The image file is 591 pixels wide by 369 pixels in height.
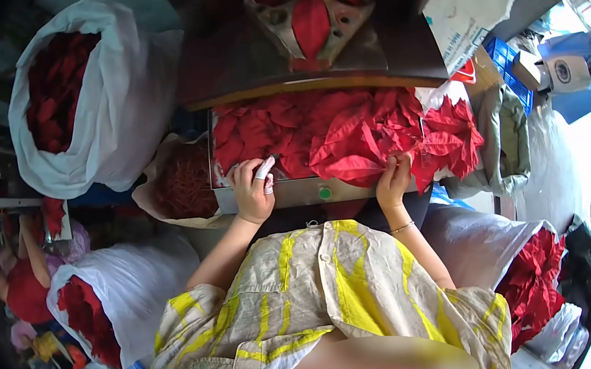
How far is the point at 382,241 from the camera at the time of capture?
0.30 meters

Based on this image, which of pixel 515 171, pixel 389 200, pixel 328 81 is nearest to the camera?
pixel 328 81

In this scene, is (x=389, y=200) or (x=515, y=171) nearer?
(x=389, y=200)

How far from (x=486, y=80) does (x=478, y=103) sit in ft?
0.78

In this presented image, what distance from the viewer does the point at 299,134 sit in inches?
18.23

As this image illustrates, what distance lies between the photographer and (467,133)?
16.58 inches

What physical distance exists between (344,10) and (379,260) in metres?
0.34

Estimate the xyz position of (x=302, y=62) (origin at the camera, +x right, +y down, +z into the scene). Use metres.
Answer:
(0.007, -0.158, 0.262)

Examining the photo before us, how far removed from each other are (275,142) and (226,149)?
10.9cm

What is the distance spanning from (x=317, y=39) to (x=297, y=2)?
0.06 metres

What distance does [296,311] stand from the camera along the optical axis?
0.686 feet

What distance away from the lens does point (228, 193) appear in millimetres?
487

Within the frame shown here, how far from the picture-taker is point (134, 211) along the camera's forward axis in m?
1.04

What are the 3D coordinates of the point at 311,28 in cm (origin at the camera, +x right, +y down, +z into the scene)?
(1.7, -19.9, 23.8)

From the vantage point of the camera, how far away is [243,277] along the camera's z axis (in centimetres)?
27.5

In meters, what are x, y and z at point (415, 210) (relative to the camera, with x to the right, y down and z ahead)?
(0.331, 0.073, 0.564)

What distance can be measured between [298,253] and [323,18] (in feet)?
1.04

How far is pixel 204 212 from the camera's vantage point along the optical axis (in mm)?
595

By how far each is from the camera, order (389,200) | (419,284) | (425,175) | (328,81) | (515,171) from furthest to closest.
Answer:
(515,171) → (389,200) → (425,175) → (328,81) → (419,284)

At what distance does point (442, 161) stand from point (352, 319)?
48.3 centimetres

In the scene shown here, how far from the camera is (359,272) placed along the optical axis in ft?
0.82

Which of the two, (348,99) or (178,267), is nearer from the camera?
(348,99)

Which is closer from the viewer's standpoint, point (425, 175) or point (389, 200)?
point (425, 175)
